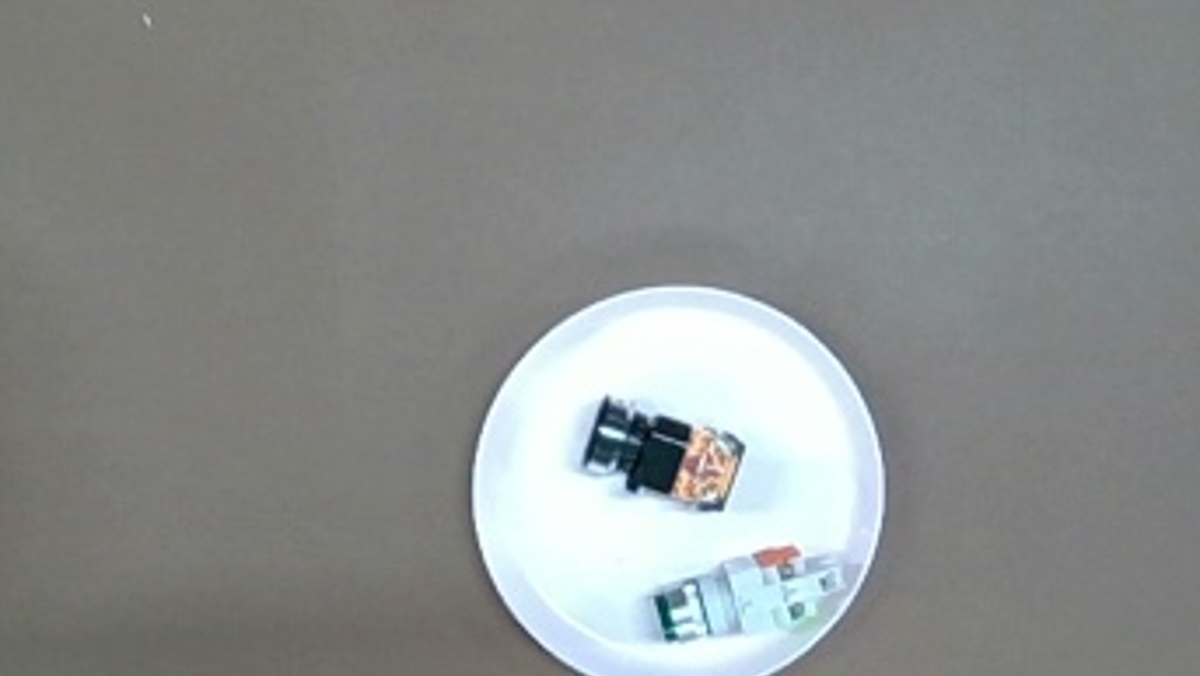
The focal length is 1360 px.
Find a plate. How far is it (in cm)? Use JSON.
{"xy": [575, 544], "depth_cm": 62.6}
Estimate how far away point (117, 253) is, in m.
0.620
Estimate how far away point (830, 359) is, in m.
0.605
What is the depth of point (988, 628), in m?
0.630
